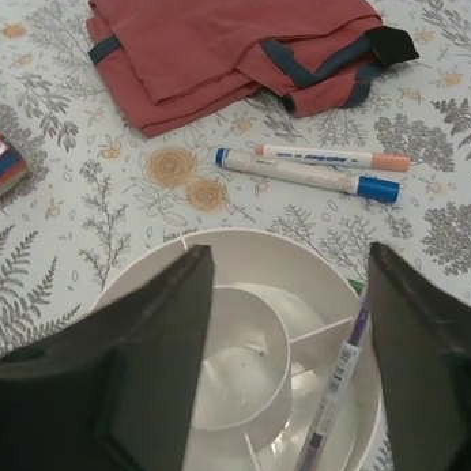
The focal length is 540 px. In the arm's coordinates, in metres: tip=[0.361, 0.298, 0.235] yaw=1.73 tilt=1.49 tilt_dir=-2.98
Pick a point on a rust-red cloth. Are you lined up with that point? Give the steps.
Rust-red cloth: at (189, 38)
Where the gripper would land, going straight down: (287, 364)
Offset right in the picture: about -0.090 m
Offset up in the picture: about 0.311 m
Picture right, in the arm's axes = (cos(yaw), sin(yaw)) = (cos(1.73), sin(1.73)) = (-0.159, 0.987)
Picture up, in the arm's axes = (-sin(yaw), cos(yaw)) = (-0.987, -0.159)
Move = offset right * picture right + offset up * picture up = -0.090 * (-0.159, 0.987) + 0.311 * (-0.987, -0.159) = (-0.293, -0.138) m
New position = tip + move = (0.361, 0.298) + (-0.293, -0.138) = (0.068, 0.160) m
Length of the move = sqrt((-0.293)^2 + (-0.138)^2) = 0.324 m
Lined up (within 0.02 m)? 0.324 >= 0.02, so no
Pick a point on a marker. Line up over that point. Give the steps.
Marker: at (362, 185)
Where the gripper would land, going straight down: (287, 364)
Offset right in the picture: about 0.056 m
Offset up in the picture: about 0.164 m
Picture right, in the arm's axes = (cos(yaw), sin(yaw)) = (cos(1.73), sin(1.73)) = (-0.159, 0.987)
Picture up, in the arm's axes = (-sin(yaw), cos(yaw)) = (-0.987, -0.159)
Move = offset right * picture right + offset up * picture up = 0.056 * (-0.159, 0.987) + 0.164 * (-0.987, -0.159) = (-0.171, 0.029) m
New position = tip + move = (0.361, 0.298) + (-0.171, 0.029) = (0.190, 0.327) m
Length of the move = sqrt((-0.171)^2 + 0.029^2) = 0.173 m
Lined up before moving (within 0.02 m)? 0.173 >= 0.02, so no
